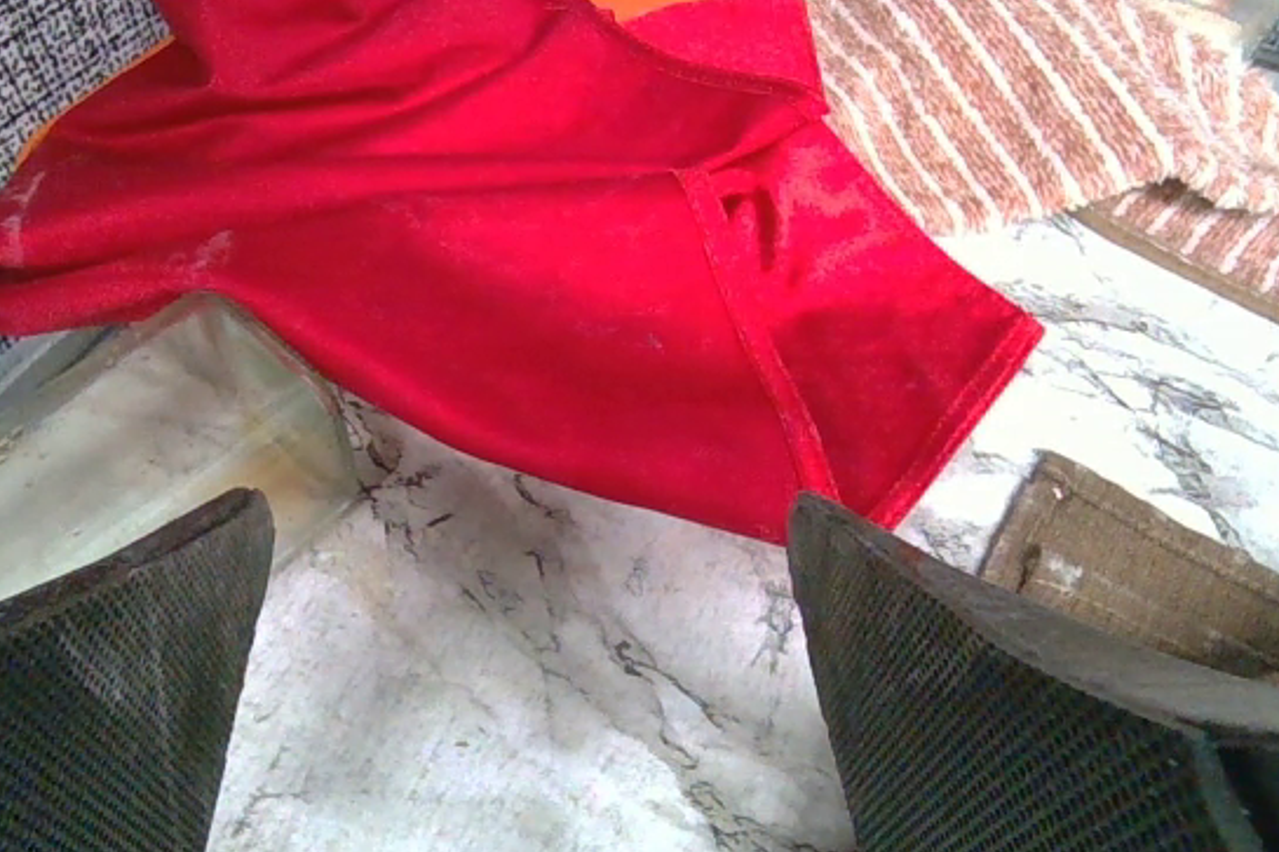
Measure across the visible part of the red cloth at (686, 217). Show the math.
Real size ~ 30.8 cm
Edges: (134, 68), (1015, 307)
Size in pixels = sqrt((1015 - 134)**2 + (307 - 68)**2) = 913 px
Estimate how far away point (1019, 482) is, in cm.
26.0
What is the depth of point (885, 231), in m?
0.304
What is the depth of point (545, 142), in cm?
31.4
